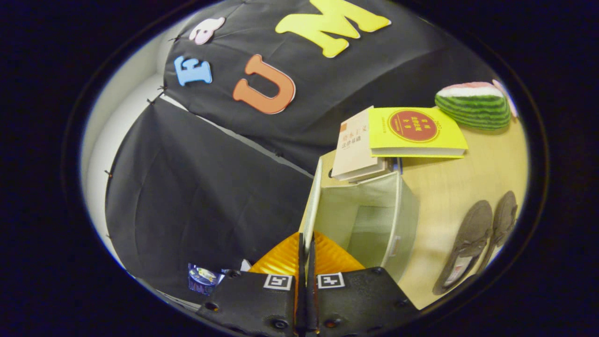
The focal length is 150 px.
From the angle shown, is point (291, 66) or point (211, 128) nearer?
point (291, 66)

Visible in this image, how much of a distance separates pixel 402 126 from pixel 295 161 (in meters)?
0.734

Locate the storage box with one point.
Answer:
(374, 220)

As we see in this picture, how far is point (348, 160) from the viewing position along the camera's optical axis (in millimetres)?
441

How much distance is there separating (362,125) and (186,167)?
3.131 ft

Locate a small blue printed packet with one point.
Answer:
[202, 277]

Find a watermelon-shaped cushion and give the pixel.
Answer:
[472,105]

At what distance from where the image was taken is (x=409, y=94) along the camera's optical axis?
15.41 inches

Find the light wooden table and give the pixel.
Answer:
(449, 196)

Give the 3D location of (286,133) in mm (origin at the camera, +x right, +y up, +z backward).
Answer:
(-93, 226, -785)

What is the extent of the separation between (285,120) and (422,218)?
72.2 cm

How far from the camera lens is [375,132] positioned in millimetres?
339

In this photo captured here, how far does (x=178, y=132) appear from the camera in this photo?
2.294ft

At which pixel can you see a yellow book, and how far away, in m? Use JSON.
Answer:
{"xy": [416, 131], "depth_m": 0.279}

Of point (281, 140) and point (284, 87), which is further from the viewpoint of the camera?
point (281, 140)

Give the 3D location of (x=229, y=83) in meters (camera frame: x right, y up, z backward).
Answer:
(-0.392, 0.519, -0.586)

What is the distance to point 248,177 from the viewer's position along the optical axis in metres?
0.877

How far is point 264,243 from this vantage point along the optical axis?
32.00 inches

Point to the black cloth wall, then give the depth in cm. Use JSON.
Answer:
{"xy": [196, 201], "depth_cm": 69.9}

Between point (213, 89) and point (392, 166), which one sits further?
point (213, 89)

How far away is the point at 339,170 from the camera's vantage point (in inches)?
17.91

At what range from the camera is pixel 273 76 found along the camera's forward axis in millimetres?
509

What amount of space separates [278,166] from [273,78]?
620 millimetres
